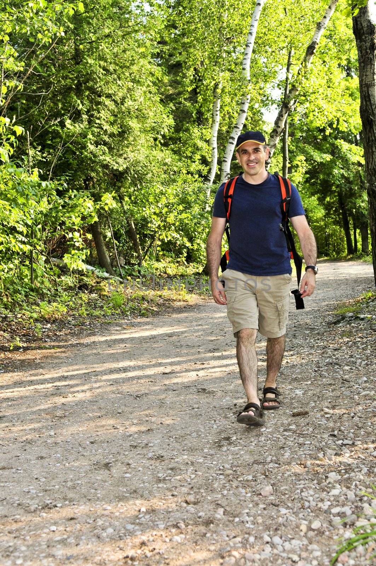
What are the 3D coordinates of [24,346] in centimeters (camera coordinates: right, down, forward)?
(-261, 101, 800)

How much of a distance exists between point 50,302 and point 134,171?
17.6 feet

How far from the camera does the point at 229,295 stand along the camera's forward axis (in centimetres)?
451

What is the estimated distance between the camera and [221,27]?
1828 cm

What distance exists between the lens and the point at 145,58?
607 inches

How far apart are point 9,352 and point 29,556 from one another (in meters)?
5.40

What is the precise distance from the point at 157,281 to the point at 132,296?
244 cm

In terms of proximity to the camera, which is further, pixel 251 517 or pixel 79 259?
pixel 79 259

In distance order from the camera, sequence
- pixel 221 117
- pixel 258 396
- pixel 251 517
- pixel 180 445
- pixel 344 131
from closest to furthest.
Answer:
pixel 251 517
pixel 180 445
pixel 258 396
pixel 221 117
pixel 344 131

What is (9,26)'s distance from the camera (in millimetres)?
7117

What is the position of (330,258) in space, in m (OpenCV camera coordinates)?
(11.34, -1.93, 39.81)

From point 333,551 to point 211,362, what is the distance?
4.44m

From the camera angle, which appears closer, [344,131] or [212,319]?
[212,319]

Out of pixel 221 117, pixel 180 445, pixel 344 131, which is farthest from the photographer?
pixel 344 131

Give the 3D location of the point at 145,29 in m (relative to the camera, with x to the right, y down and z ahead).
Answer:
(-1.27, -7.54, 14.87)

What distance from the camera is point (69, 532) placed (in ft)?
9.12

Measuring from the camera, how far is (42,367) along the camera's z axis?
22.8ft

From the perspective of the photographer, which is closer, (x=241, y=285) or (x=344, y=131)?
(x=241, y=285)

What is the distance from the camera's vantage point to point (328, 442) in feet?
12.4

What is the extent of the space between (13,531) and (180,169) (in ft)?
55.9

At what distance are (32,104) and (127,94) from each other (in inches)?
105

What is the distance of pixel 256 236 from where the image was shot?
438cm

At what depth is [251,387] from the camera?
4262 millimetres
